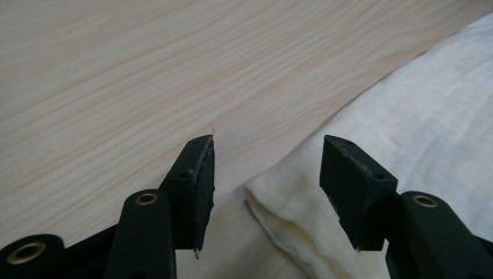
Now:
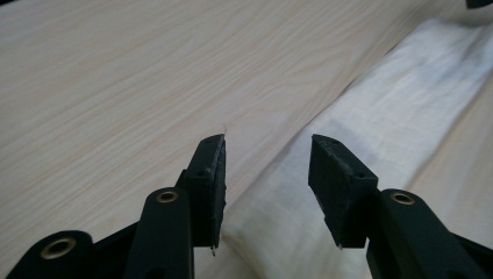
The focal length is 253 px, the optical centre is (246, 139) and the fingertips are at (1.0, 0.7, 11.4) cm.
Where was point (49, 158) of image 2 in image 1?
[52, 146]
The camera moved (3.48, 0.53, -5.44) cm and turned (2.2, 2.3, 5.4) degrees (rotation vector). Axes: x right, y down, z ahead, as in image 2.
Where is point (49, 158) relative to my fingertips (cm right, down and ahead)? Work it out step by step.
Same point in image 1: (52, 146)
Lens distortion: small
Without the rotation = (52, 146) rotated by (-2.2, -2.3, -5.4) degrees = (37, 176)
Disparity in y = 176 − 158 = 18 px
Pixels from centre = 176 − 139 = 37 px
Depth = (focal length × move down − pixels from centre × move ahead) ÷ disparity = (253 × 0.53 − 37 × (-5.44)) ÷ 18 = (134.09 − (-201.28)) ÷ 18 = 335.37 ÷ 18 = 18.6 cm
Right of the camera ≈ -14.7 cm
Down from the camera ≈ 1.4 cm
Offset = (right, down, depth) − fingertips = (-14.7, 1.4, 18.6) − (1.0, 0.7, 11.4) = (-15.7, 0.7, 7.2) cm
Between the fingers? no
